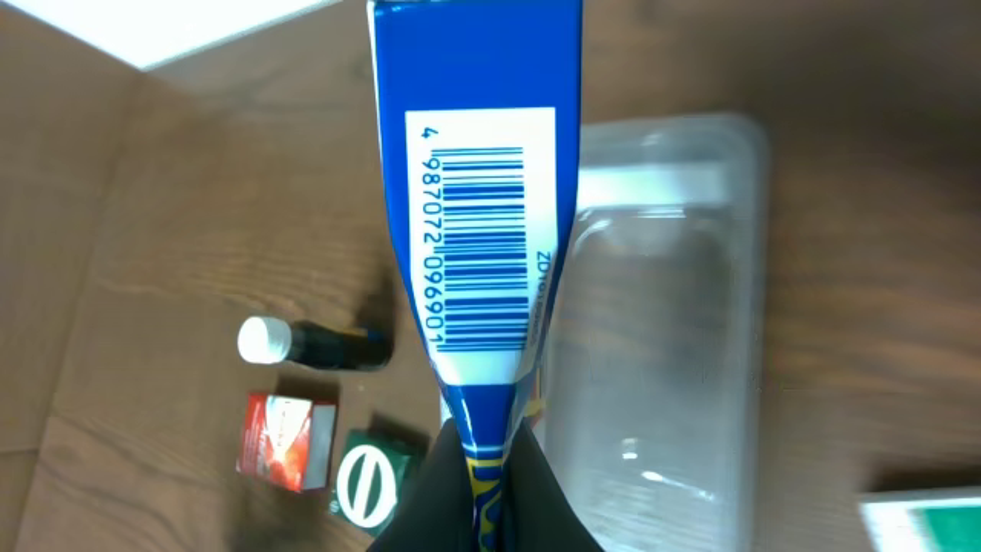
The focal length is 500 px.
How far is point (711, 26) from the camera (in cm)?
31.9
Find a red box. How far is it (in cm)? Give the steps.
Position in the image: (287, 434)
Edge pixels: (280, 484), (293, 399)
Apparent size = sqrt((293 - 280)^2 + (484 - 399)^2) = 86 px
Actual size: about 6.7 cm
Depth = focal length * actual size / apparent size = 500 * 6.7 / 86 = 39.0 cm
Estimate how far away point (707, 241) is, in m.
0.296
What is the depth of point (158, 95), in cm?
72.5
